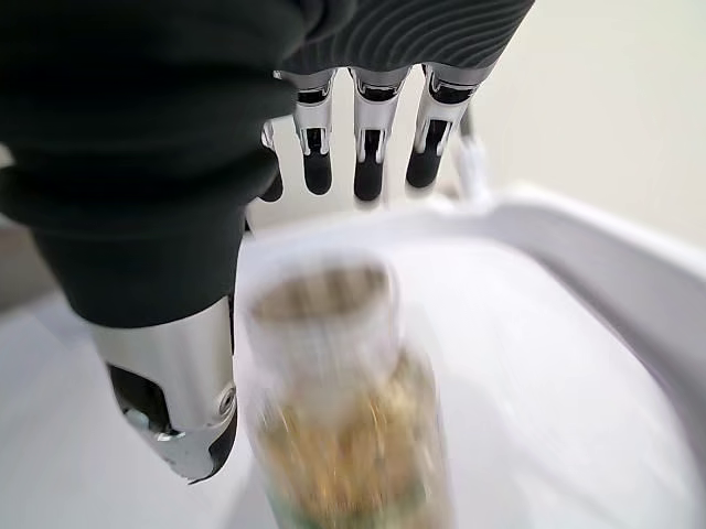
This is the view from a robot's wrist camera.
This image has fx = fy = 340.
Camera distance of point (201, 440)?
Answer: roughly 7.6 centimetres
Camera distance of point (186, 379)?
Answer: roughly 6.7 centimetres
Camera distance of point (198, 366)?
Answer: roughly 6.7 centimetres
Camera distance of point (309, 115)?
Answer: roughly 12.6 centimetres
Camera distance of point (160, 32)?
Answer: roughly 3.9 centimetres
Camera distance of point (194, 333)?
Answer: roughly 6.3 centimetres
